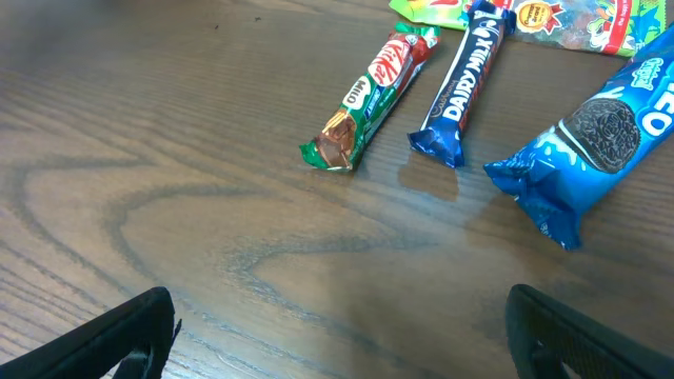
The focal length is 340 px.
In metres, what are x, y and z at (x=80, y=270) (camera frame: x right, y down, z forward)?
(-0.153, 0.050, 0.205)

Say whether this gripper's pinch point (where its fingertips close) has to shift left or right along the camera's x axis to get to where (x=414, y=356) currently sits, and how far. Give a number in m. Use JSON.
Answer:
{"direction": "right", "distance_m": 0.039}

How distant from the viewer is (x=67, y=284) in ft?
0.66

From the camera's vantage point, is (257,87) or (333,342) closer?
(333,342)

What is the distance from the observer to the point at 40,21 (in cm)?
34.1

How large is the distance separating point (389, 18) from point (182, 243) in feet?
0.79

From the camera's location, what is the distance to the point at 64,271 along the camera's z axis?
20.5cm

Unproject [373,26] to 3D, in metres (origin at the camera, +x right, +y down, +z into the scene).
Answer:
(0.033, -0.135, 0.285)

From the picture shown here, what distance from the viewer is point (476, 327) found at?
0.17 metres

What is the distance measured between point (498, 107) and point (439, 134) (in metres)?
0.07

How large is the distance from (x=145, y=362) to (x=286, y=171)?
5.91 inches

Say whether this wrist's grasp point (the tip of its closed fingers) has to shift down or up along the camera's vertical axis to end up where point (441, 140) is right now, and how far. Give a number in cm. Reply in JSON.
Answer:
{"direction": "up", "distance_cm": 6.2}

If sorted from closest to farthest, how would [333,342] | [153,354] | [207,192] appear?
[153,354] → [333,342] → [207,192]

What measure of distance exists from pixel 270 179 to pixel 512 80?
7.24 inches

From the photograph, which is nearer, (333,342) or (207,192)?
(333,342)

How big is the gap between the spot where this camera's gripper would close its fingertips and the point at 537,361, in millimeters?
51

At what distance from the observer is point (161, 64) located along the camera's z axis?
0.29 meters

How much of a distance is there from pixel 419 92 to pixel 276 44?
128 mm

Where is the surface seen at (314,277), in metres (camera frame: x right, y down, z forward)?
(-0.011, 0.049, 0.188)

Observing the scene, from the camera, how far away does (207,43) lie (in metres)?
0.30

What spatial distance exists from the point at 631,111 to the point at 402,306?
157 mm

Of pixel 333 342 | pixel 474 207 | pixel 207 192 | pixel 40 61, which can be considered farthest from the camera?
pixel 40 61

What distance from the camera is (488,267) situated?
0.18m

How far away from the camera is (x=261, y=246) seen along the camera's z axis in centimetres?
20.0

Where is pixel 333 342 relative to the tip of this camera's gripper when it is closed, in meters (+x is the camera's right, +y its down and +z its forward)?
(0.000, 0.043, 0.076)

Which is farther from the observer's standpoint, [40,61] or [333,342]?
[40,61]

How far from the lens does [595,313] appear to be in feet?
0.54
